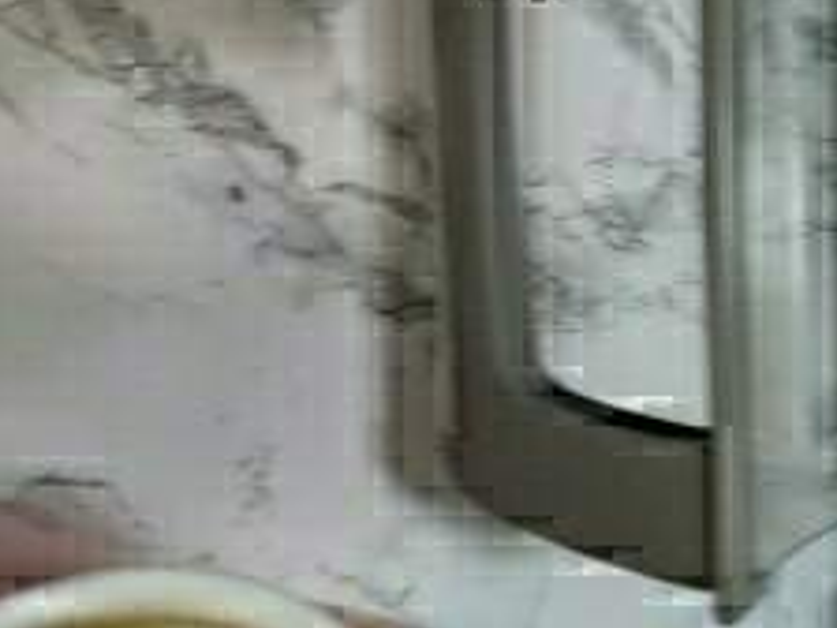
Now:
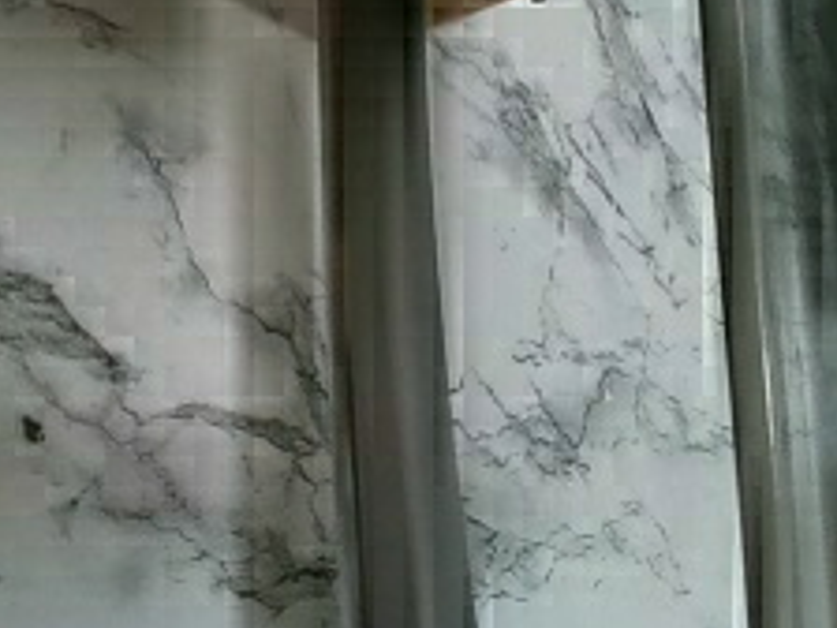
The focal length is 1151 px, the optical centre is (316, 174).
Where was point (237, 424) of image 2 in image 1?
[374, 198]
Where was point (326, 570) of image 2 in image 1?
[440, 303]
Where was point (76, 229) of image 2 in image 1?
[261, 59]
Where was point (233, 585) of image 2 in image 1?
[374, 305]
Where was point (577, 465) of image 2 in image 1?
[640, 243]
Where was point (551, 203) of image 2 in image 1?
[628, 39]
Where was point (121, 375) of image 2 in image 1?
[293, 161]
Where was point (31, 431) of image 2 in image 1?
[237, 194]
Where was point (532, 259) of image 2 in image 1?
[608, 84]
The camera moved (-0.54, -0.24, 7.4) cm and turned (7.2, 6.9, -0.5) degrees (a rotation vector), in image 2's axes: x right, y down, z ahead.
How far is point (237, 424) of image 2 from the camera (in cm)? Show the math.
Same point in image 1: (374, 198)
Lens distortion: small
Corrected for the turn = (374, 198) rotated by (-7.2, -6.9, 0.5) degrees = (234, 344)
Shift in y = 344 − 424 = -80 px
Pixels from centre = 344 − 174 = 170 px
Depth = (focal length × move down − pixels from centre × move ahead) ÷ shift = (1151 × (-0.24) − 170 × 7.4) ÷ (-80) = (-276.24 − 1258) ÷ (-80) = -1534.24 ÷ (-80) = 19.2 cm
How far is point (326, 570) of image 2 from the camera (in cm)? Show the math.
Same point in image 1: (440, 303)
Lens distortion: small
Corrected for the turn = (440, 303) rotated by (-7.2, -6.9, 0.5) degrees = (300, 452)
Shift in y = 452 − 570 = -118 px
Pixels from centre = 452 − 174 = 278 px
Depth = (focal length × move down − pixels from centre × move ahead) ÷ shift = (1151 × (-0.24) − 278 × 7.4) ÷ (-118) = (-276.24 − 2057.2) ÷ (-118) = -2333.44 ÷ (-118) = 19.8 cm
